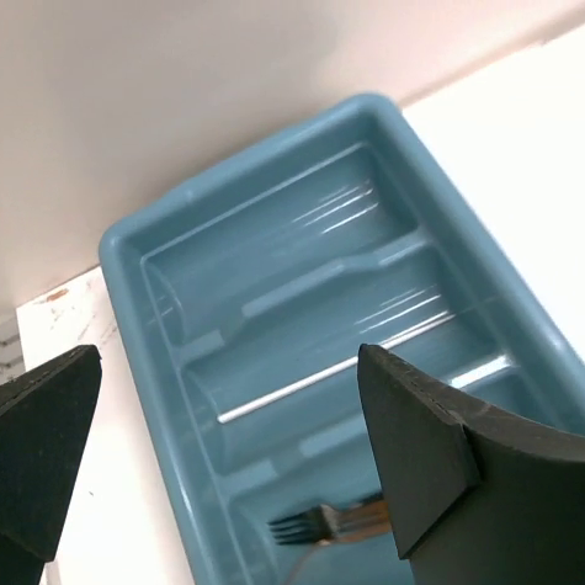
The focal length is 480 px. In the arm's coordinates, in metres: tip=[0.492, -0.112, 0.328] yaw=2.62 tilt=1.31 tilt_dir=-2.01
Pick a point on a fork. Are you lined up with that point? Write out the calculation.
Fork: pixel (320, 524)
Going straight down, the gripper lands at: (322, 445)
Offset right in the picture ≈ -0.013 m
Offset up in the picture ≈ -0.054 m
Picture right, in the arm's axes = (cos(yaw), sin(yaw)) = (cos(2.62), sin(2.62)) = (-0.867, 0.498)
Picture up, in the arm's axes = (-sin(yaw), cos(yaw)) = (-0.498, -0.867)
Move = offset right × picture right + offset up × picture up = -0.013 × (-0.867, 0.498) + (-0.054) × (-0.498, -0.867) = (0.038, 0.040) m
Goal = tip + move = (0.492, -0.112) + (0.038, 0.040) = (0.530, -0.072) m
Distance to move = √(0.038² + 0.040²) = 0.055 m
Lined up (within 0.02 m)? 0.055 ≥ 0.02, so no
